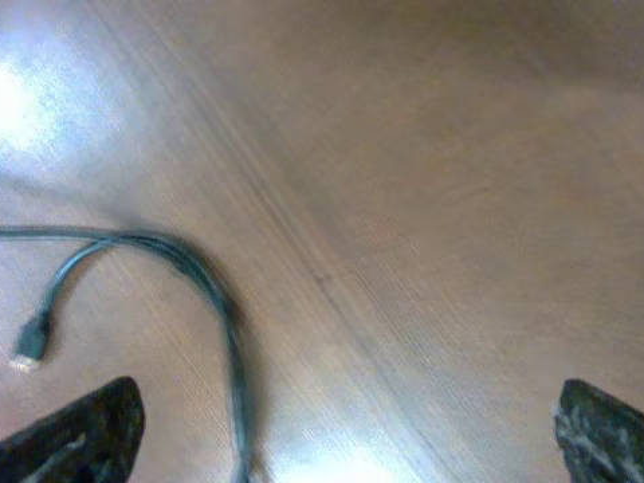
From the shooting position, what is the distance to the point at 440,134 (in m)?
0.223

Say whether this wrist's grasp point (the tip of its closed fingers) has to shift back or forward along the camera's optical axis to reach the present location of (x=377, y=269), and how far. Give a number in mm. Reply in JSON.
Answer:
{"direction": "forward", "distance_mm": 136}

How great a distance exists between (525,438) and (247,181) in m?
0.200

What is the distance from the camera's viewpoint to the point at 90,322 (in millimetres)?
269

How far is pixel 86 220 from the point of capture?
10.58 inches

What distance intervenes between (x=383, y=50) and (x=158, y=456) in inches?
10.34

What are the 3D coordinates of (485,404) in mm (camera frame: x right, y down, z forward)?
(84, 84, 219)

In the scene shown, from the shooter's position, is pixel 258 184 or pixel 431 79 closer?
pixel 431 79

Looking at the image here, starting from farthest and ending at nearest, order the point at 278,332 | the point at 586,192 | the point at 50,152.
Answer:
the point at 50,152 > the point at 278,332 > the point at 586,192

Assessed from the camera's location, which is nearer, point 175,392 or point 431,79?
point 431,79

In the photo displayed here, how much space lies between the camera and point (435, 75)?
224mm

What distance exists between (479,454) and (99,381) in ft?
0.724

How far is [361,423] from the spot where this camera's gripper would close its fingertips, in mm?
153

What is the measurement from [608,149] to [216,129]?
20.7cm

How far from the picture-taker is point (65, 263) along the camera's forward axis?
0.272 m

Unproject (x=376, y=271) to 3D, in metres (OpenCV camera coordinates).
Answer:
(0.029, 0.016, 0.231)

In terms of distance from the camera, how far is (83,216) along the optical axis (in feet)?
0.883

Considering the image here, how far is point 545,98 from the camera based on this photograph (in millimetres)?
212

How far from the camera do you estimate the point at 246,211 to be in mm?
247

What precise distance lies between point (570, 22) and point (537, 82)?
1.33 inches

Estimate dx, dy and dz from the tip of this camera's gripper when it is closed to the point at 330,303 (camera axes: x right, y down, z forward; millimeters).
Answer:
(-1, -1, 142)

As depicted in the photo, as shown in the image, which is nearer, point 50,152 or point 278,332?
point 278,332

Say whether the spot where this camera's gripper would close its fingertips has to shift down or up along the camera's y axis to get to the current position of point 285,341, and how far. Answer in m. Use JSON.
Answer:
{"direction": "down", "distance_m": 0.020}

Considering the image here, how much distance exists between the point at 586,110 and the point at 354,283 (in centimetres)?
14.7

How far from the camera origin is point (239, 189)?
0.811ft

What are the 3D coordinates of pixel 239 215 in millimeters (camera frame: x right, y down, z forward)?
(-46, -15, 247)

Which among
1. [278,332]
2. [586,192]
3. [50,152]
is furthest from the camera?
[50,152]
